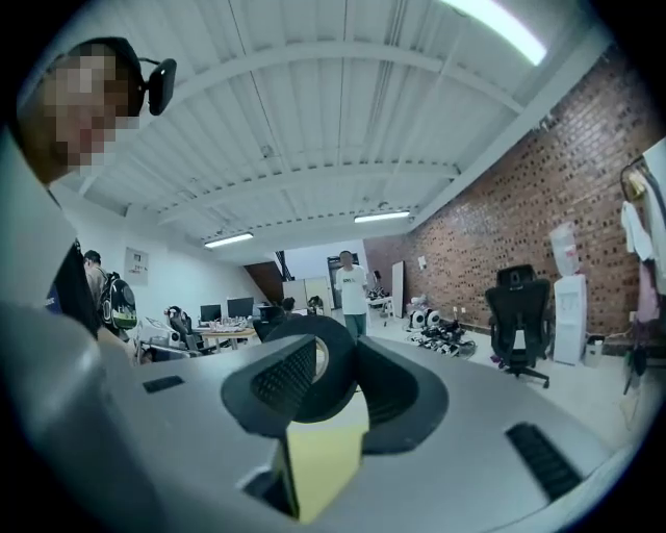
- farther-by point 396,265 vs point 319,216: 1.63 m
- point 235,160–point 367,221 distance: 3.31 m
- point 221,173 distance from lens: 1.74 m
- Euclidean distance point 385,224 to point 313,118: 3.29 m
